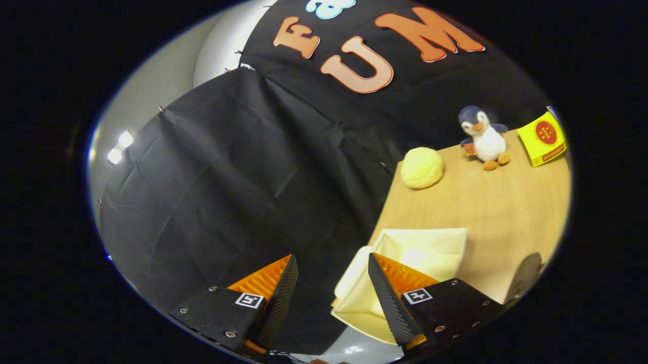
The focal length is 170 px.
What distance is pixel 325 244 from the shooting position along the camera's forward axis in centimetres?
86.6

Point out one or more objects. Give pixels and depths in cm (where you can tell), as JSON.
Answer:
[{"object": "light wooden table", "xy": [506, 213]}, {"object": "soft round yellow ball", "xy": [422, 168], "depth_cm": 48.3}, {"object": "black cloth", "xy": [227, 202], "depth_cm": 69.2}, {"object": "pale cream fabric storage box", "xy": [426, 245], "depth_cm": 31.3}]

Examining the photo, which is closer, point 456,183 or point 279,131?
point 456,183

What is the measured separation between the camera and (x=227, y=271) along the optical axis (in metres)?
0.61

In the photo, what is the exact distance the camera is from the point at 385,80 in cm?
53.6

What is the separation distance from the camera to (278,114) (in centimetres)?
84.7

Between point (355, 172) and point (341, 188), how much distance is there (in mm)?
144

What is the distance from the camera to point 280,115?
0.86 metres

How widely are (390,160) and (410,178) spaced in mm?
525

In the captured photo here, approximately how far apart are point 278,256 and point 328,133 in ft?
2.75

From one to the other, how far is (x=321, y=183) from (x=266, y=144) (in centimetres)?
39.7

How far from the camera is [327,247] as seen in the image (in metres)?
0.87

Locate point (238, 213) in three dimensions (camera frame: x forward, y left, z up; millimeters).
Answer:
(708, 438, -138)

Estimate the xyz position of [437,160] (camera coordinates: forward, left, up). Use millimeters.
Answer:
(469, -364, 111)

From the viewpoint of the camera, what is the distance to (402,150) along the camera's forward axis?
91.5cm

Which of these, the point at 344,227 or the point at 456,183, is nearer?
the point at 456,183

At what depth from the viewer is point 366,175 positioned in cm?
105.3

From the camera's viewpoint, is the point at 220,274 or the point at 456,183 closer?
the point at 456,183
